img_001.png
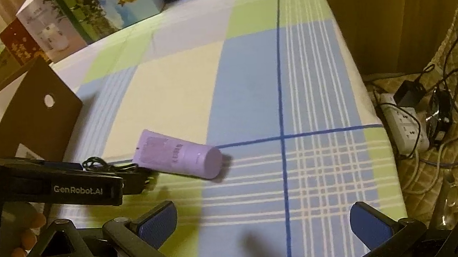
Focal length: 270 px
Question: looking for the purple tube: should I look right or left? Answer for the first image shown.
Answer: left

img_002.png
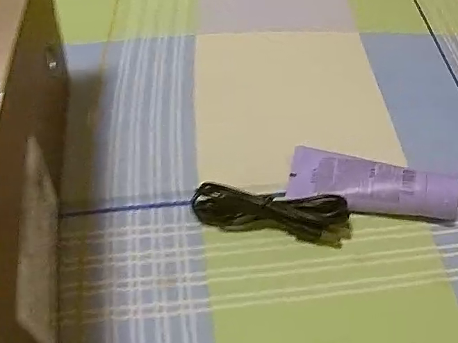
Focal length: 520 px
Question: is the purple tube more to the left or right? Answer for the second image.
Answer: right

